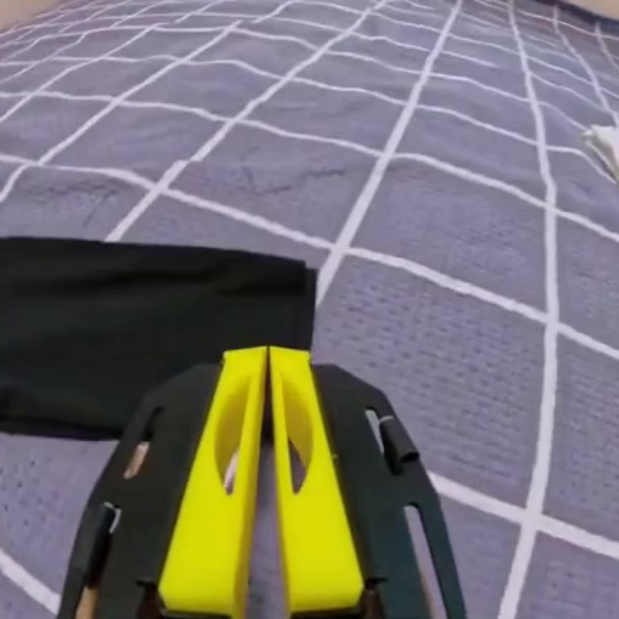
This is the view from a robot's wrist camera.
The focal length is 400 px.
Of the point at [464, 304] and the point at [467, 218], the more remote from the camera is the point at [467, 218].
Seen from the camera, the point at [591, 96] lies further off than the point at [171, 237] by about 12 inches.
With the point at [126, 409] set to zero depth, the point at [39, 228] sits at 4 inches.
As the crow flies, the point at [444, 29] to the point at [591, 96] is 14 inches.
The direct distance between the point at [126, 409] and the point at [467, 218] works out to 13 inches.
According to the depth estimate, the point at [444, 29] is 31 inches from the camera.
